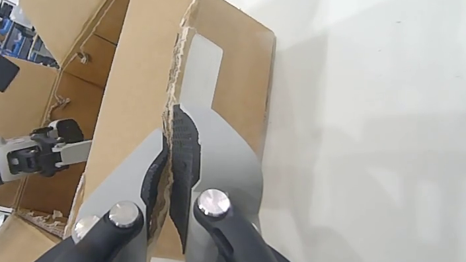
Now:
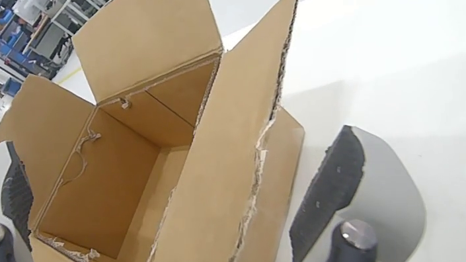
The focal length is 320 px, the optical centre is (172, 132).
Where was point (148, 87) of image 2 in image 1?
[94, 27]
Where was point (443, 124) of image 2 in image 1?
out of view
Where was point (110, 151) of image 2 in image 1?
[84, 115]
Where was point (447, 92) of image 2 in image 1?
out of view
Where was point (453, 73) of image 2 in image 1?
out of view
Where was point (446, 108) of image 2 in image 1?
out of view
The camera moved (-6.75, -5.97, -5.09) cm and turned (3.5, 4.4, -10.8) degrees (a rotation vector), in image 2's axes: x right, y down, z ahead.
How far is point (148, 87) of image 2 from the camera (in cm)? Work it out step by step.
In image 1: (94, 27)
Lens distortion: small
With the camera's turn undone = (94, 27) rotated by (-3.5, -4.4, 10.8) degrees = (89, 31)
Shift in x = 89 − 148 = -59 px
Pixels from centre = 89 − 172 = -83 px
Depth = (focal length × move right − pixels from centre × move ahead) / shift = (320 × (-6.75) − (-83) × (-5.09)) / (-59) = (-2160 − 422.47) / (-59) = -2582.47 / (-59) = 43.8 cm
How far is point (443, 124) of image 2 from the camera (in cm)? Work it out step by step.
In image 1: out of view, so can't triangulate
Depth by eye ≈ 27.4 cm
